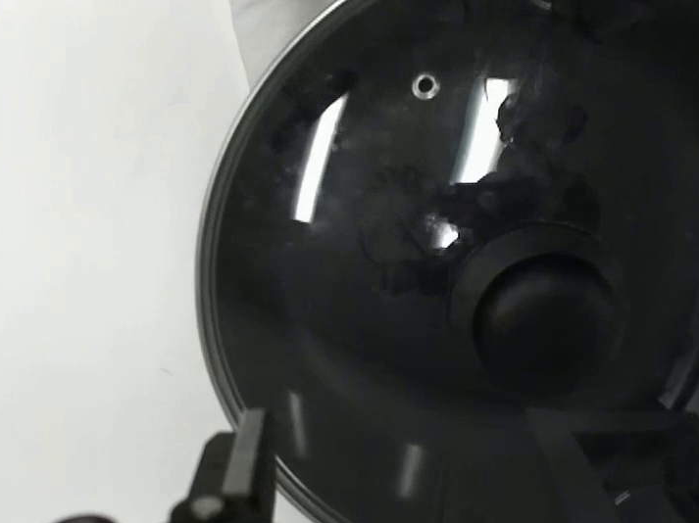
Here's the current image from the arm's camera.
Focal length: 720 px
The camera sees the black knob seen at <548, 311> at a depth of 20.9 centimeters.
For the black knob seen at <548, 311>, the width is 4.3 centimeters.
